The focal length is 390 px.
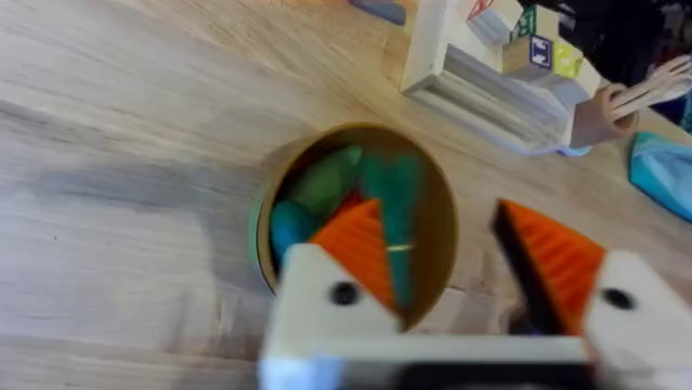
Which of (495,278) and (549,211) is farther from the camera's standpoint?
(549,211)

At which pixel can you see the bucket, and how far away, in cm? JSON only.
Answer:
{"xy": [440, 221], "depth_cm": 28.6}

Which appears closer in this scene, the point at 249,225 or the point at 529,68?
the point at 249,225

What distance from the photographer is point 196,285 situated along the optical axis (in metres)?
0.287

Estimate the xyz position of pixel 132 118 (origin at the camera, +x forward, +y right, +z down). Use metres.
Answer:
(0.278, -0.151, -0.054)

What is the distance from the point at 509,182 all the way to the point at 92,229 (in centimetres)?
39.5

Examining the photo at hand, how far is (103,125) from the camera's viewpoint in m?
0.270

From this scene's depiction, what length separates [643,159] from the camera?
1.700ft

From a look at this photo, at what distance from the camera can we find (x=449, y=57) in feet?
1.179

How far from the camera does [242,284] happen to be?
301 mm

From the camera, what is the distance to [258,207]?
12.04 inches

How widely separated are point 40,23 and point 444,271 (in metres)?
0.316

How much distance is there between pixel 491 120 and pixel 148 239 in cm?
33.7

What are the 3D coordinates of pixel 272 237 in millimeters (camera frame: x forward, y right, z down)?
(215, -40, 23)

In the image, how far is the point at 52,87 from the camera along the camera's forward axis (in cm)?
25.9

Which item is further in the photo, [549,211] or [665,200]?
[665,200]

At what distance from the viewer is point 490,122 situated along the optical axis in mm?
414

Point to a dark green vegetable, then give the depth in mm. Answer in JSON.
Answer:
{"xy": [395, 200], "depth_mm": 305}

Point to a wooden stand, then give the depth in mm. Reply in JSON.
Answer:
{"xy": [488, 75], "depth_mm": 370}

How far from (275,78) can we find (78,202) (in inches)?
6.70
